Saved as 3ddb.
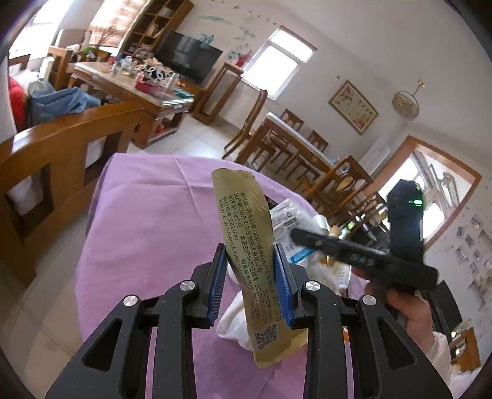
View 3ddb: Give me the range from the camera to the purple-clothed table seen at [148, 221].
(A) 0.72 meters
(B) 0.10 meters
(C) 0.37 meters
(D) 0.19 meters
D
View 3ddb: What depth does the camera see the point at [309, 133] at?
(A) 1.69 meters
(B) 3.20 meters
B
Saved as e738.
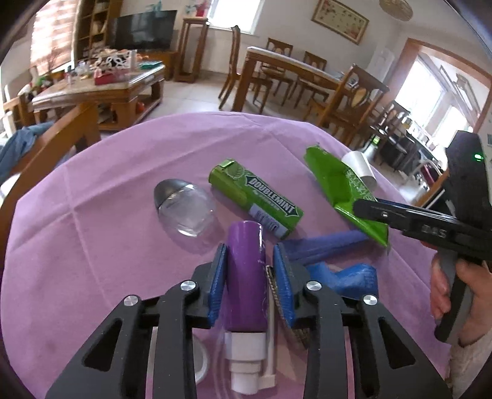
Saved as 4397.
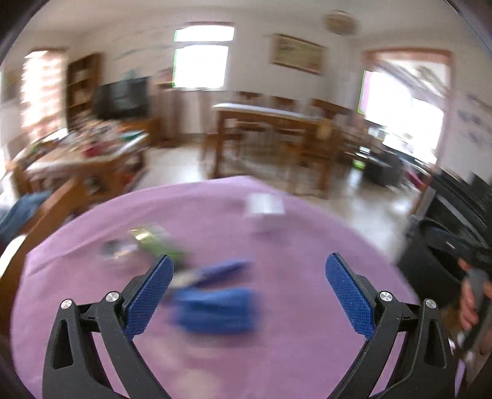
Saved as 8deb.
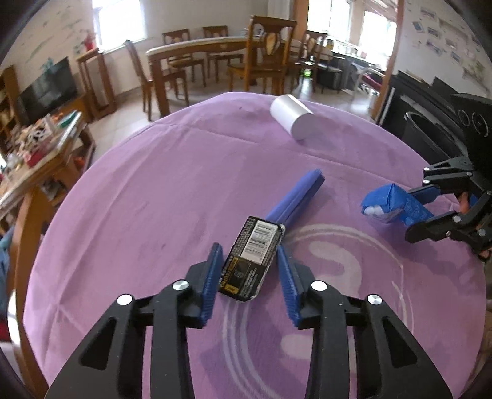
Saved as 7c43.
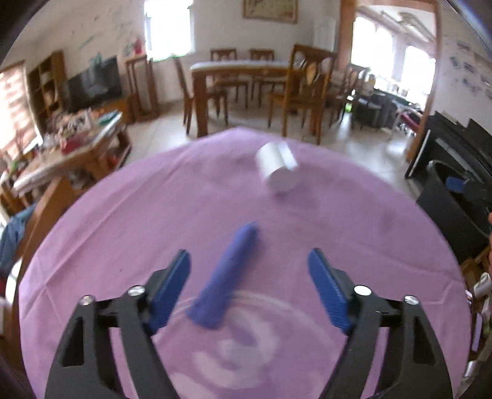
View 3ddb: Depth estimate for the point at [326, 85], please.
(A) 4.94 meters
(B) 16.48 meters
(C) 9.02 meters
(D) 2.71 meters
D
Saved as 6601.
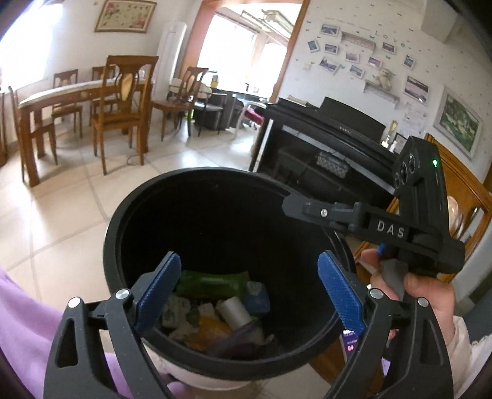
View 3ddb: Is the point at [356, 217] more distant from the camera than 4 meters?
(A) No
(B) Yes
A
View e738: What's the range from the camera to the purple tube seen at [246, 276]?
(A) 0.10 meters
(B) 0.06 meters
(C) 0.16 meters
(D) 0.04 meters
A
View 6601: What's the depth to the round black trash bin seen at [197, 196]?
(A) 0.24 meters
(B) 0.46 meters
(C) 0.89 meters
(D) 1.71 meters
A
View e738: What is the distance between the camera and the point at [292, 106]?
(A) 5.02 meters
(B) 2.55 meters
B
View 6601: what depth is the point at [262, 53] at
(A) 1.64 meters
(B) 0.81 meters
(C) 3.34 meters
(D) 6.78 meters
C
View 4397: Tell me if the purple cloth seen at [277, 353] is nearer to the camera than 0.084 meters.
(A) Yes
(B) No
B
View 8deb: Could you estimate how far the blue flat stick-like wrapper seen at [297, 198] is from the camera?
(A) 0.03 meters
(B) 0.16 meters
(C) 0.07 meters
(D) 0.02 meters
B
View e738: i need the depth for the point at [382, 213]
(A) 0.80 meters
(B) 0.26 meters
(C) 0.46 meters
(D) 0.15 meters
D
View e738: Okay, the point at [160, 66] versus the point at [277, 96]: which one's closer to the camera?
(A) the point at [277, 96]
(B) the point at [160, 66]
B
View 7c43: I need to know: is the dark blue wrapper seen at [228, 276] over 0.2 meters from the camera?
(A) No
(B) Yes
A
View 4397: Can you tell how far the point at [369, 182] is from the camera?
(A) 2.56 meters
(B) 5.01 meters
A
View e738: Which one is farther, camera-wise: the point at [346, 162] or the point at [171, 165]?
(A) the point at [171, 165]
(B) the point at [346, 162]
B
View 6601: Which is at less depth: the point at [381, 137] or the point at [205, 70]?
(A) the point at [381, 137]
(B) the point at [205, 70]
A
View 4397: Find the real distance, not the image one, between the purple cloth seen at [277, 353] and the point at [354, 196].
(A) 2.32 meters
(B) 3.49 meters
A
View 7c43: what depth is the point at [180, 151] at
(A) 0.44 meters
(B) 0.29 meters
B
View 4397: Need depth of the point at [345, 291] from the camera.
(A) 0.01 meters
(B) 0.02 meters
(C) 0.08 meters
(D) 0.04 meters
C
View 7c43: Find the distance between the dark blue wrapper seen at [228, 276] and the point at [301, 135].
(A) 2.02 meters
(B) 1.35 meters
A
